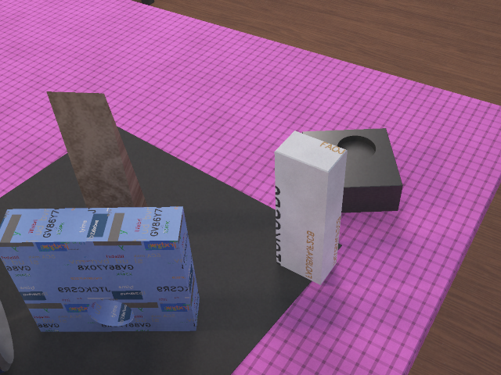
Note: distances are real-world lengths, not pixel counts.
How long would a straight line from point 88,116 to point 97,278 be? 127 millimeters
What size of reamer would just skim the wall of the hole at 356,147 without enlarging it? 39 millimeters
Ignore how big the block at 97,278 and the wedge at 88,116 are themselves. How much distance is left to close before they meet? 70 millimeters
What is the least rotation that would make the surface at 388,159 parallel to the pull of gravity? 90 deg
